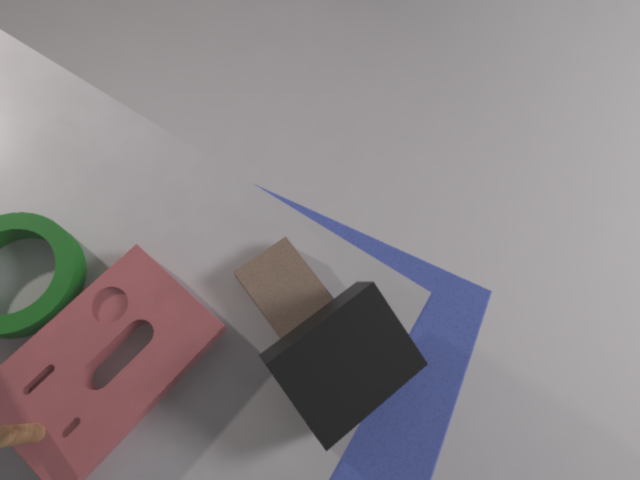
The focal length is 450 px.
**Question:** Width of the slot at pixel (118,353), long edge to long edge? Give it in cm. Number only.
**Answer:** 2.4

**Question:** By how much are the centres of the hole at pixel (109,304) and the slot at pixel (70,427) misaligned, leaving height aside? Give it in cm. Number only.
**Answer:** 9.7

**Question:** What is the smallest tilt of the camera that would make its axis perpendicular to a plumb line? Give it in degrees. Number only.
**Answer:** 69

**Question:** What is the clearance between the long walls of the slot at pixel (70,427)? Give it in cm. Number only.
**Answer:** 0.6

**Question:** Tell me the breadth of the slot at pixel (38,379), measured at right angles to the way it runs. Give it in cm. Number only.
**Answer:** 0.7

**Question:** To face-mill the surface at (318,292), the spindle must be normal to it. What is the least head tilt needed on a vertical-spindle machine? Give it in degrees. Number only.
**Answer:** 0

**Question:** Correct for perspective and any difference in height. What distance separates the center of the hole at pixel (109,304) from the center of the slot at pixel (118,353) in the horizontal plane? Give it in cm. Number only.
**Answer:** 4.3

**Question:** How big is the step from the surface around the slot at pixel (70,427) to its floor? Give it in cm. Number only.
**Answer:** 0.3

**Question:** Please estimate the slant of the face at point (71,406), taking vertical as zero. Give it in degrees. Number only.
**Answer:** 90

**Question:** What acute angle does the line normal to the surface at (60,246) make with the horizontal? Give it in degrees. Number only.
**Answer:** 90

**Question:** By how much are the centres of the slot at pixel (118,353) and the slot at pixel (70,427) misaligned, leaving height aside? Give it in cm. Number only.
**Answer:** 6.2

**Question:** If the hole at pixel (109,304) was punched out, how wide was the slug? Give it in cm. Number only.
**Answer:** 3.1

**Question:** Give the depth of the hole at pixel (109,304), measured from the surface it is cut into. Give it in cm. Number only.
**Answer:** 0.4

